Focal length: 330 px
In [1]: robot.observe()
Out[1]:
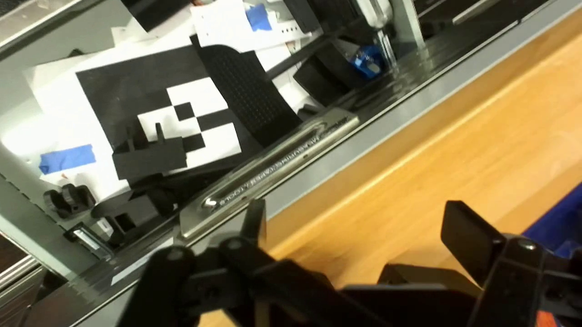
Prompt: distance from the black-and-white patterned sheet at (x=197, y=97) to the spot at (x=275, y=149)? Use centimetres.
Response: A string stretched from the black-and-white patterned sheet at (x=197, y=97) to the spot at (x=275, y=149) would measure 12.9cm.

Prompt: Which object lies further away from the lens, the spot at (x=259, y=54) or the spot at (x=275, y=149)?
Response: Seen from the camera, of the spot at (x=259, y=54) and the spot at (x=275, y=149) the further one is the spot at (x=259, y=54).

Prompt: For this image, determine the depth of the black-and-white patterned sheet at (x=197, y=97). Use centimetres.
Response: In camera coordinates, the black-and-white patterned sheet at (x=197, y=97) has a depth of 41.2cm.

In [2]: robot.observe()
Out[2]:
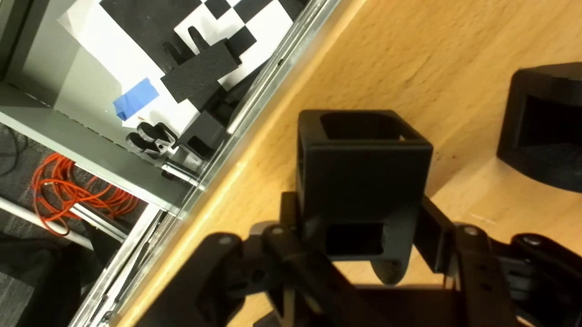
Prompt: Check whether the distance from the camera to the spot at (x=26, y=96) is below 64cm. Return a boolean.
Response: True

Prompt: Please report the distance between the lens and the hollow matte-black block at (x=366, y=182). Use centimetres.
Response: In this image, the depth of the hollow matte-black block at (x=366, y=182) is roughly 12.0cm.

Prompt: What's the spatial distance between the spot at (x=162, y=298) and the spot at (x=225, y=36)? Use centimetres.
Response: distance from the spot at (x=162, y=298) to the spot at (x=225, y=36) is roughly 32.5cm

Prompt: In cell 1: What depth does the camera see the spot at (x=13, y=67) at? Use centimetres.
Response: The distance from the camera to the spot at (x=13, y=67) is 34.4cm.

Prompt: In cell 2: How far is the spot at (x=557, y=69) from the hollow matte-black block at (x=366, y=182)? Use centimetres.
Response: Between the spot at (x=557, y=69) and the hollow matte-black block at (x=366, y=182), the distance is 9.7cm.

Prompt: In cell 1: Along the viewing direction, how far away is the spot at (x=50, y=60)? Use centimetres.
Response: Measured from the camera, the spot at (x=50, y=60) is 35.3cm away.

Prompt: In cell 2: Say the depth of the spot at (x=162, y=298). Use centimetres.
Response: The spot at (x=162, y=298) has a depth from the camera of 8.8cm.

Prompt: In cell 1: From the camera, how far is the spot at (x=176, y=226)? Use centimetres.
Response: The distance between the lens and the spot at (x=176, y=226) is 34.2cm.

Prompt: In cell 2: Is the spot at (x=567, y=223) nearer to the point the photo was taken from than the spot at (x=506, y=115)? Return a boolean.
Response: False

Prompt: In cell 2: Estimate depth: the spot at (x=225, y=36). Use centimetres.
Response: The camera sees the spot at (x=225, y=36) at a depth of 35.9cm.

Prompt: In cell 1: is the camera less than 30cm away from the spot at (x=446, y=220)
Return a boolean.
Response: True

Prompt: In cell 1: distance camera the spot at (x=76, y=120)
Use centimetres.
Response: The distance from the camera to the spot at (x=76, y=120) is 37.8cm.

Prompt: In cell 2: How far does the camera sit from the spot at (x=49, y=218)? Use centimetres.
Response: Along the camera's viewing axis, the spot at (x=49, y=218) is 110.7cm out.

